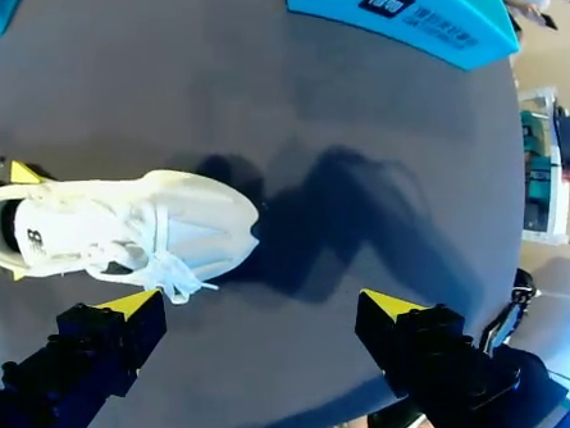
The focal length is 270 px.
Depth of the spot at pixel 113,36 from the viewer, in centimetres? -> The depth is 20.9 centimetres.
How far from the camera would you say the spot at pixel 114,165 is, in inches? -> About 9.2 inches from the camera.
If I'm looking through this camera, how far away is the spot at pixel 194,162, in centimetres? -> 26.0 centimetres or so.
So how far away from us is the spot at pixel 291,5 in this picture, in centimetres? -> Roughly 26.0 centimetres from the viewpoint.
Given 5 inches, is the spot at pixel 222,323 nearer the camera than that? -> No
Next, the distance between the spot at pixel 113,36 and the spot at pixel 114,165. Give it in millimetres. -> It comes to 155 millimetres.
